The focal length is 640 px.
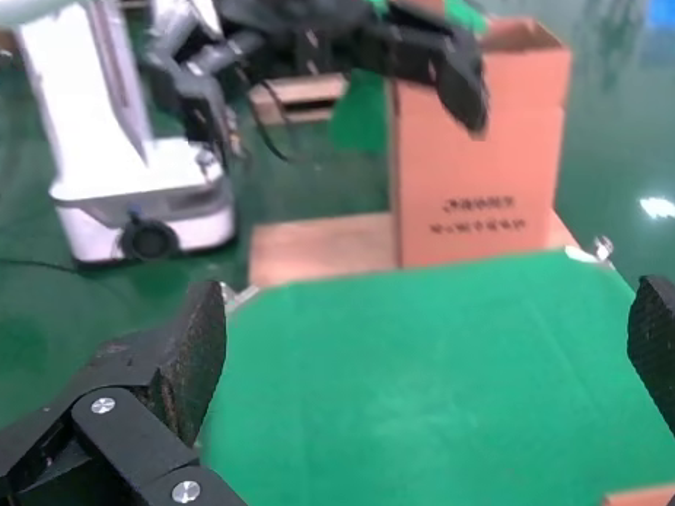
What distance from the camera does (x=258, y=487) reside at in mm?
637

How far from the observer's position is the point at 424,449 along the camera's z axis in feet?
2.16

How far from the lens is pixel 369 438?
0.68 meters

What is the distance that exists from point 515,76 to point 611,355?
0.36 metres

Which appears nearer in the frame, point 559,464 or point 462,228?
point 559,464

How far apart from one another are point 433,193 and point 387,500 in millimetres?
425

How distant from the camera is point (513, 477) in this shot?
623 millimetres

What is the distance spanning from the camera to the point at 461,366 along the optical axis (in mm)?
752

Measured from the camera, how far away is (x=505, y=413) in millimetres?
688

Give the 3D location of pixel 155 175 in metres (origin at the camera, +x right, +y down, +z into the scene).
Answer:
(-0.296, -0.126, 1.072)

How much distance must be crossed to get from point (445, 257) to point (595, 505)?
1.407ft

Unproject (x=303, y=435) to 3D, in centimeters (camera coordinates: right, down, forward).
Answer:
(-3.5, 19.7, 68.8)

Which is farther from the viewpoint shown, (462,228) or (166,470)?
(462,228)

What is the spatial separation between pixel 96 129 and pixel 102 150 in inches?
1.41

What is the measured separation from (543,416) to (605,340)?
15.7cm

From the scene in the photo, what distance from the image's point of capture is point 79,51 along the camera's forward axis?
97.0 centimetres

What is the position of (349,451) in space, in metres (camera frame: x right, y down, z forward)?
(0.013, 0.208, 0.664)

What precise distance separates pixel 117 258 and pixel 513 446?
782mm

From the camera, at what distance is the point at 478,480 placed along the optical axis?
62.2cm

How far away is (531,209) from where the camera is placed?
2.944 feet

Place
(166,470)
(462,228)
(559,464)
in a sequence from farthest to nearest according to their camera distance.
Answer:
(462,228) → (559,464) → (166,470)

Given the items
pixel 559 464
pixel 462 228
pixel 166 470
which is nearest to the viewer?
pixel 166 470
